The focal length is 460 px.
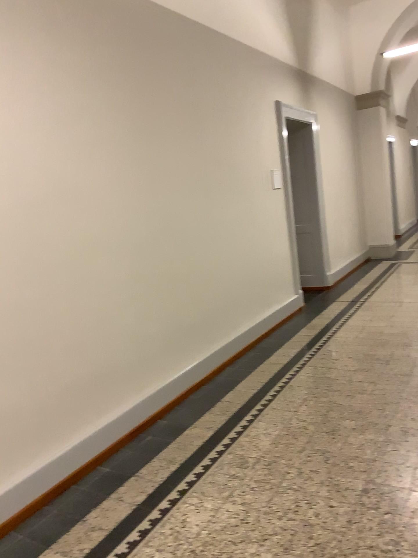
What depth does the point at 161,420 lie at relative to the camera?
3.23 metres

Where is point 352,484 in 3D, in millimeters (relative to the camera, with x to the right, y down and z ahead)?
(723, 1053, 2309)

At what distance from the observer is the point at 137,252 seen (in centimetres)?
321

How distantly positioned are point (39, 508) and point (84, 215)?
5.31 ft

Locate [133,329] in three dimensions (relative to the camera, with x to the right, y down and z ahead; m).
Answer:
(-0.51, 0.38, 3.15)

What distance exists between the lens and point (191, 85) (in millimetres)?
3842

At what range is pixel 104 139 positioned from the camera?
297 cm

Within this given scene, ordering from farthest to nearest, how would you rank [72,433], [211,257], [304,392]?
[211,257], [304,392], [72,433]

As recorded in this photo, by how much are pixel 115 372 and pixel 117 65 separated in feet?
6.67

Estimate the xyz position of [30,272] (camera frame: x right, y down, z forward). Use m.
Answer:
(-0.95, 0.00, 2.47)

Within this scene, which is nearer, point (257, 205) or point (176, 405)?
point (176, 405)

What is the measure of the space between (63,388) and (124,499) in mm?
687

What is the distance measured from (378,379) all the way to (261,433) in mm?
1119

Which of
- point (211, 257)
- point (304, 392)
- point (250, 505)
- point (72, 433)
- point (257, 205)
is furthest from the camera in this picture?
point (257, 205)

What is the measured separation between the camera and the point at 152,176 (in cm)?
337

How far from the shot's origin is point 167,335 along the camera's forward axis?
3475mm

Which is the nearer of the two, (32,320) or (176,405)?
(32,320)

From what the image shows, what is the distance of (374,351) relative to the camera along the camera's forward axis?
404 centimetres

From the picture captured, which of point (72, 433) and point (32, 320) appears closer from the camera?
point (32, 320)

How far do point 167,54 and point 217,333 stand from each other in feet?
7.59

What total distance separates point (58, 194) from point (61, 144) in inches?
11.6

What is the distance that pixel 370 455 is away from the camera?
2525 mm

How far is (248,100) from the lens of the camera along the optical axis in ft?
15.5
